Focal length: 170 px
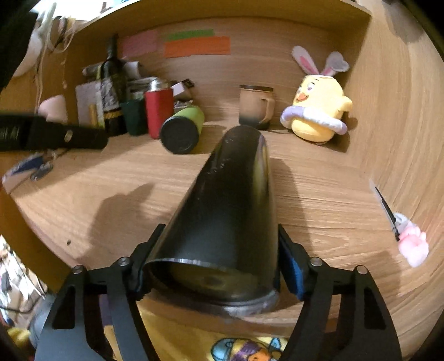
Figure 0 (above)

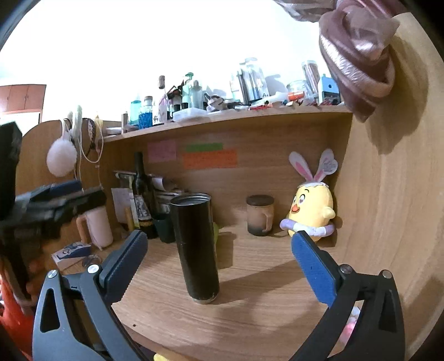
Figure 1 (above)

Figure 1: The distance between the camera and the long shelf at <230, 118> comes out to 35 cm.
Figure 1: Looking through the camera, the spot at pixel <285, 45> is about 44 cm away.
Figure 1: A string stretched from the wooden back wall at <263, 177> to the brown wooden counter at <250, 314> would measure 43 cm.
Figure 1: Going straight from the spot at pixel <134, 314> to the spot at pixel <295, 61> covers 85 cm.
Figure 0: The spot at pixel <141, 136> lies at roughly 37 cm from the camera.
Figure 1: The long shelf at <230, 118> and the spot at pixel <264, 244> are 36 cm apart.
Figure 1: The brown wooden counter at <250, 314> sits 24 cm from the camera.
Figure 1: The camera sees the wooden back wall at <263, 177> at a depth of 57 cm.
